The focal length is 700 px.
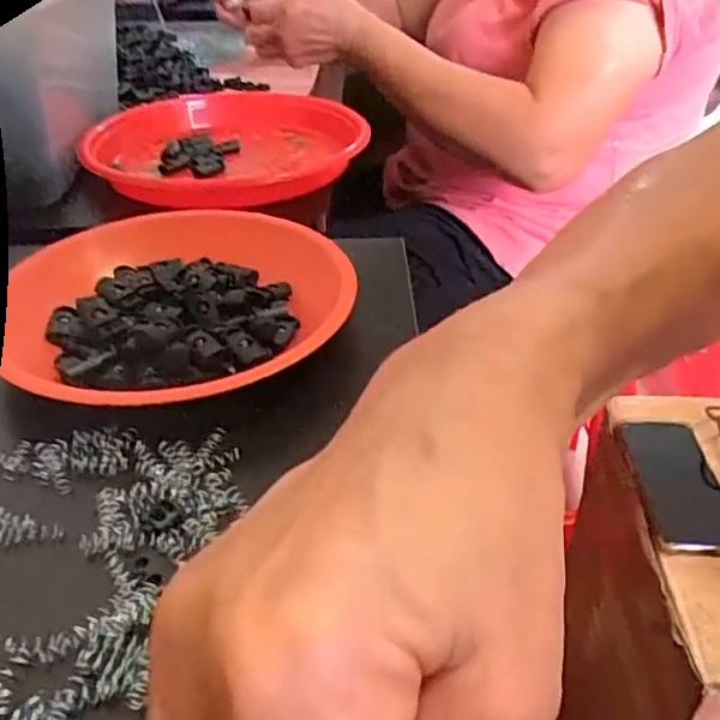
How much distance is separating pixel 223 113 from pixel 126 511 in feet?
1.760

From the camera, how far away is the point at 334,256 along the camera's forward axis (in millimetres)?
422

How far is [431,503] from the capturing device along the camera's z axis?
0.126 metres

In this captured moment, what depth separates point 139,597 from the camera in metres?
0.249

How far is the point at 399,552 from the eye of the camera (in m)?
0.118

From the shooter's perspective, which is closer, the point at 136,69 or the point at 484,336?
the point at 484,336

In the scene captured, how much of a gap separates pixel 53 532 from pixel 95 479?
3.1 cm

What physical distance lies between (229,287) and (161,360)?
0.069m

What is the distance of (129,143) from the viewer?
63.9cm

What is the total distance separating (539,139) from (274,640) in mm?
660

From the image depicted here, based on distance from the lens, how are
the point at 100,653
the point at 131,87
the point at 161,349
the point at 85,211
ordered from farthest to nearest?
the point at 131,87 → the point at 85,211 → the point at 161,349 → the point at 100,653

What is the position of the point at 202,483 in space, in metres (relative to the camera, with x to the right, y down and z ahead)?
(-0.066, 0.051, 0.293)

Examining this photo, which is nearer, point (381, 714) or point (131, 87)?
point (381, 714)

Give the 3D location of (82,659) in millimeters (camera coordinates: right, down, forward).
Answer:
(-90, 97, 229)

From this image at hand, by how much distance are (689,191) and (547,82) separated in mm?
478

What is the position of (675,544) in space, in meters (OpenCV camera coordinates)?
(0.265, 0.155, 0.592)

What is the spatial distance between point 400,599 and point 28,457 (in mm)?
248

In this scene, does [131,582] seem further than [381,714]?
Yes

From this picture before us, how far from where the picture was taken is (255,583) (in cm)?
11.7

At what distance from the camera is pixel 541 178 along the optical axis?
0.719 m

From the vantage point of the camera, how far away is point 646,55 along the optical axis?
67.8 cm

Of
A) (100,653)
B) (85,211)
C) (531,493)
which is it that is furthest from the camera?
(85,211)

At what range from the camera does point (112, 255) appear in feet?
1.466
